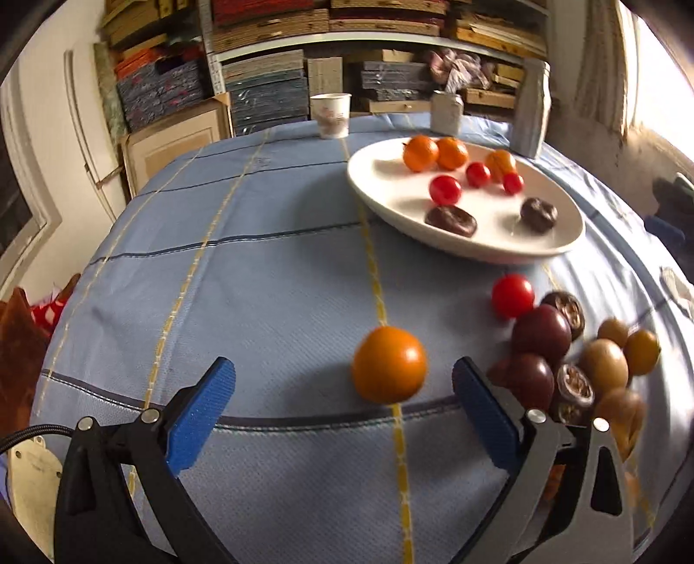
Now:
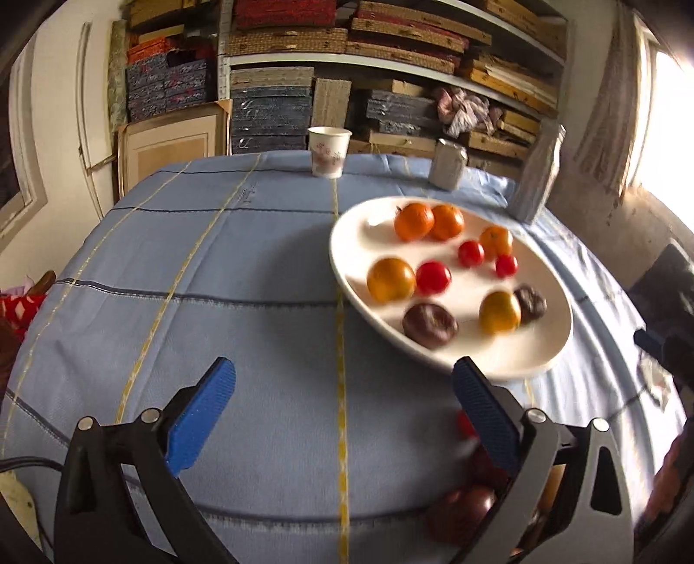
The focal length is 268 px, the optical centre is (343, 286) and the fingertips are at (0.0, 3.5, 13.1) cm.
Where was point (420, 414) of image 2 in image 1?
[457, 303]
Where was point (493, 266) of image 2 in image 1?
[501, 185]
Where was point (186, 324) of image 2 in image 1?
[223, 261]
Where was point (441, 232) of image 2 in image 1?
[447, 160]
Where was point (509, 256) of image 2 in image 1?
[514, 174]
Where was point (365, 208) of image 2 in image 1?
[374, 148]
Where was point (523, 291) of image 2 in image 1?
[533, 202]
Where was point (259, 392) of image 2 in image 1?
[299, 300]
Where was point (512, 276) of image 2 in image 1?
[521, 192]
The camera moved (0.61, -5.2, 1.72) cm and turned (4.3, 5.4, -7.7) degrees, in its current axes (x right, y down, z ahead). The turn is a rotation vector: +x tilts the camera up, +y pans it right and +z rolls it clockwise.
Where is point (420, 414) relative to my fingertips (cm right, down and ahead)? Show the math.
Match in image 1: (457, 303)
Lens distortion: too large to triangulate
Depth: about 15.7 cm
Right of the camera: about 5.1 cm
Down from the camera: about 8.5 cm
From the fingertips = (right, down, depth) - fingertips = (5.1, 8.5, 15.7) - (0.0, 3.5, 13.1) = (5.1, 5.0, 2.6) cm
If I closed now, would that point be between the fingertips? no
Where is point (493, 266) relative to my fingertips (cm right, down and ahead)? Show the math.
Match in image 1: (501, 185)
Lens distortion: too large to triangulate
Depth: about 27.9 cm
Right of the camera: about 17.7 cm
Down from the camera: about -2.4 cm
From the fingertips = (right, down, depth) - fingertips = (17.7, -2.4, 27.9) - (0.0, 3.5, 13.1) = (17.7, -5.9, 14.8) cm
If I closed now, would that point be between the fingertips? no
